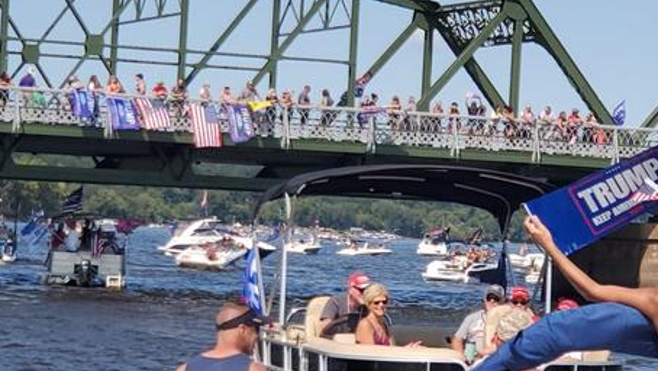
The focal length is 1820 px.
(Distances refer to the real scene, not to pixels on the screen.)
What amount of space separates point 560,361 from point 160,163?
3375 cm

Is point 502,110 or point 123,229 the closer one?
point 502,110

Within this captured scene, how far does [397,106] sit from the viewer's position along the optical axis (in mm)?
49636

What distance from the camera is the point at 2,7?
5145 cm

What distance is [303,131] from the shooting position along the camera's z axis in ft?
150

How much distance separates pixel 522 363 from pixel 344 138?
39.2 metres

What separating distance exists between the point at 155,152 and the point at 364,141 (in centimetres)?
539

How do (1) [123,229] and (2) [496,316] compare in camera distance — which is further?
(1) [123,229]

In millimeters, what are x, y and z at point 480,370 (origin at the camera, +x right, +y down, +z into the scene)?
(630, 769, 7586)

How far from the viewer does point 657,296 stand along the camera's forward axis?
22.3 feet

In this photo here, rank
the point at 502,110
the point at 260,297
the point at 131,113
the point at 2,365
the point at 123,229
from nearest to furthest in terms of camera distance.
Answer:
1. the point at 260,297
2. the point at 2,365
3. the point at 131,113
4. the point at 502,110
5. the point at 123,229

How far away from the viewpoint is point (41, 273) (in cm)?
6007

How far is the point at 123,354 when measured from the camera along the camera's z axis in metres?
30.6

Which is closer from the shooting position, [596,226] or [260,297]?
[596,226]

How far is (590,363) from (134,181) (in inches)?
1263

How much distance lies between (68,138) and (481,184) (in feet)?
92.2

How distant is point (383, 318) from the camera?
49.1 ft

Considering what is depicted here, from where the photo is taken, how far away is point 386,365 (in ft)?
46.8

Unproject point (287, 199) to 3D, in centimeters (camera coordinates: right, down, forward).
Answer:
(-39, 13, 1711)

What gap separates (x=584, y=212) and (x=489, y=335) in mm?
1283

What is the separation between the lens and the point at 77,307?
40578 millimetres

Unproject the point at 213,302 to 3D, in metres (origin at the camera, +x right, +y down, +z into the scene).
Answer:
(-3.03, 3.07, 47.88)

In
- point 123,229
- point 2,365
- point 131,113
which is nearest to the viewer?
point 2,365
